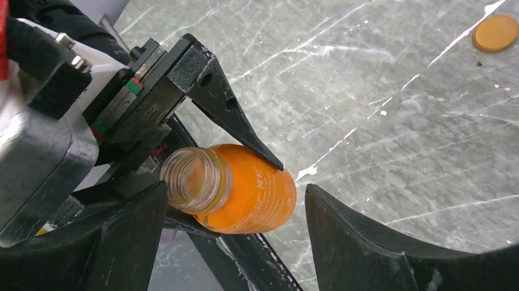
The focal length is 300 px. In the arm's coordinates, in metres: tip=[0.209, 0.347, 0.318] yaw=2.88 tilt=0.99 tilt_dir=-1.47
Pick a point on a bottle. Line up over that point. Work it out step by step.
Bottle: at (229, 189)
Where the gripper would land: (347, 169)
Error right in the picture ≈ -0.019 m
Error up in the picture ≈ -0.004 m
Picture right, in the arm's axes = (cos(yaw), sin(yaw)) = (cos(2.88), sin(2.88)) = (-0.966, 0.259)
Picture up, in the arm's axes = (-sin(yaw), cos(yaw)) = (-0.259, -0.966)
Move = error right × picture right + error up × picture up = -0.019 × (-0.966, 0.259) + (-0.004) × (-0.259, -0.966) = (0.019, -0.001) m
Goal = tip + move = (0.209, 0.347) + (0.019, -0.001) = (0.228, 0.346) m
Distance to move = √(0.019² + (-0.001)²) = 0.019 m
Lined up to begin with (within 0.02 m)? 0.019 < 0.02, so yes
